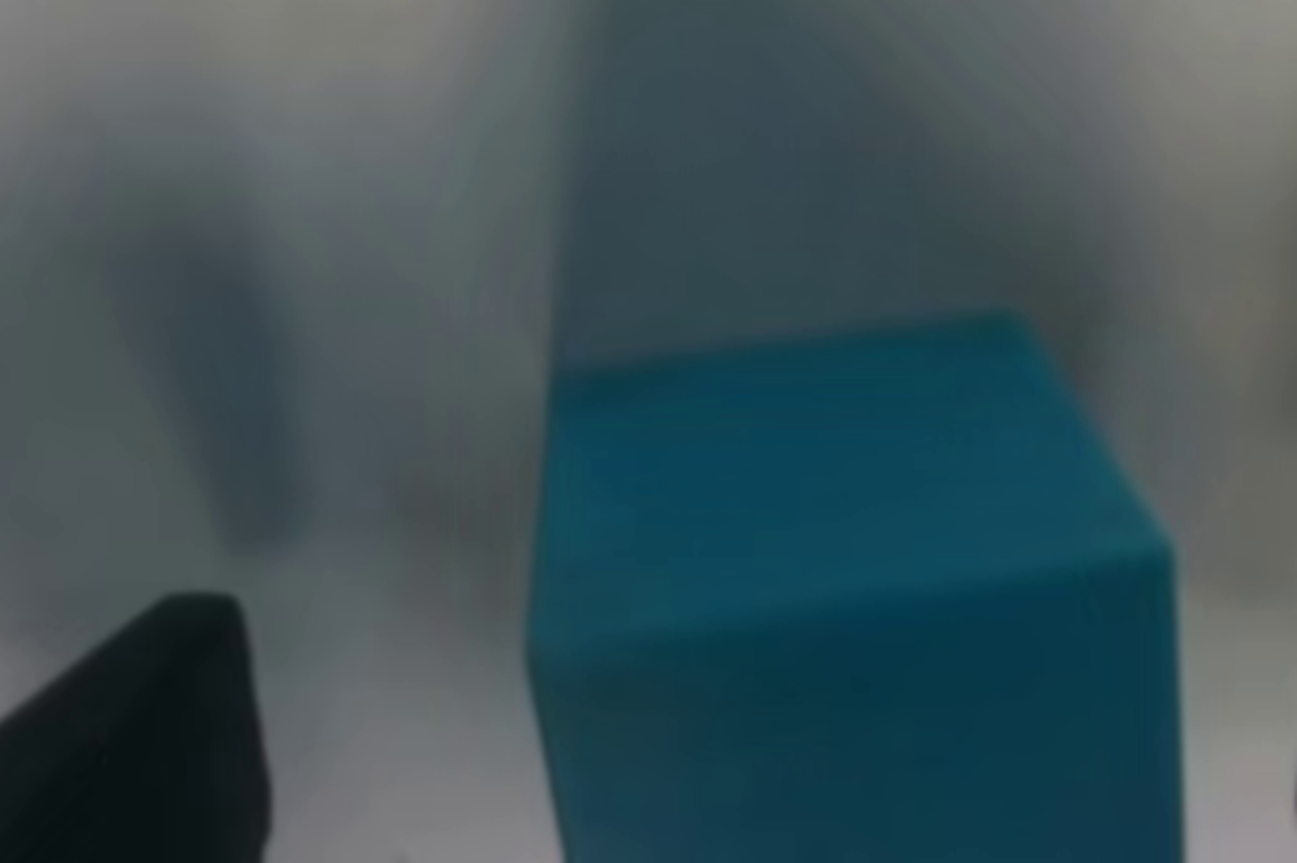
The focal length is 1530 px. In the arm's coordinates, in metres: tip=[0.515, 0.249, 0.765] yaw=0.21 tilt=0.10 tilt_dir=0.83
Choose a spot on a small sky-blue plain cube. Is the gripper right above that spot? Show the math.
Small sky-blue plain cube: pixel (849, 622)
Where the gripper would land: (807, 640)
Gap right in the image ≈ 0.000 m
Gap up in the image ≈ 0.018 m
Image right, in the arm's axes = (cos(yaw), sin(yaw)) = (cos(0.21), sin(0.21)) = (0.978, 0.208)
Image up, in the arm's axes = (-sin(yaw), cos(yaw)) = (-0.208, 0.978)
Move = gap right × image right + gap up × image up = 0.000 × (0.978, 0.208) + 0.018 × (-0.208, 0.978) = (-0.004, 0.018) m
New position = tip + move = (0.515, 0.249) + (-0.004, 0.018) = (0.511, 0.267) m
Length of the move = √((-0.004)² + 0.018²) = 0.018 m
Lined up (within 0.02 m)? 0.018 < 0.02, so yes
